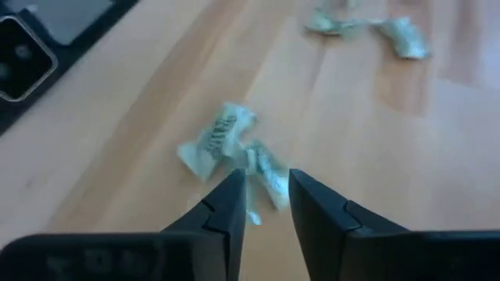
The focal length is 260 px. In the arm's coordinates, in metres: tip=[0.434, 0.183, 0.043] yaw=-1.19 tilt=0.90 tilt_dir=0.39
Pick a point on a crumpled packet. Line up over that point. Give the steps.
Crumpled packet: at (269, 173)
Where the gripper would land: (267, 214)
Gap right in the image ≈ 0.001 m
Gap up in the image ≈ 0.019 m
Image right, in the arm's axes = (cos(yaw), sin(yaw)) = (cos(-1.19), sin(-1.19)) = (0.372, -0.928)
Image up, in the arm's axes = (-sin(yaw), cos(yaw)) = (0.928, 0.372)
Move = gap right · image right + gap up · image up = 0.001 · (0.372, -0.928) + 0.019 · (0.928, 0.372) = (0.018, 0.006) m
Target = tip + move = (0.434, 0.183) + (0.018, 0.006) = (0.452, 0.189) m
Length of the move = √(0.018² + 0.006²) = 0.019 m
Lined up before moving (within 0.02 m)? 0.019 < 0.02, so yes
